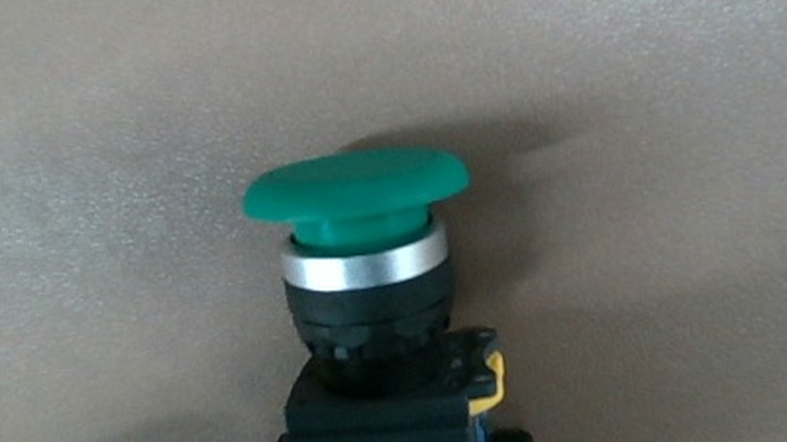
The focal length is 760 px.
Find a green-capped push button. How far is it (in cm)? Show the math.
Location: (350, 203)
Edge pixels: (253, 217), (465, 187)
Apparent size = √((465 − 253)² + (217 − 187)²) = 214 px
Real size ≈ 3.6 cm
Distance = focal length × real size / apparent size = 760 × 3.6 / 214 = 12.8 cm
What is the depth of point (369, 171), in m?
0.127
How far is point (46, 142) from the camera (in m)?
0.156
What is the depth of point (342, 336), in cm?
12.5
